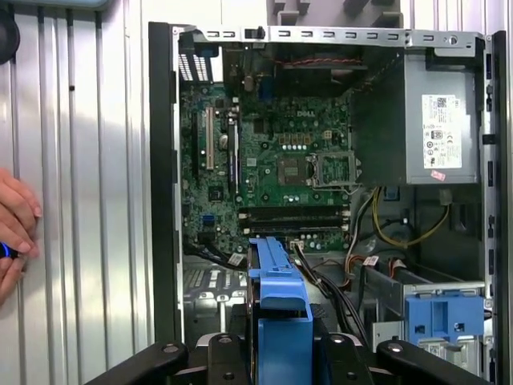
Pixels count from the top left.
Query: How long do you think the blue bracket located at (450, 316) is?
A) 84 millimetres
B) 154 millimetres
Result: A
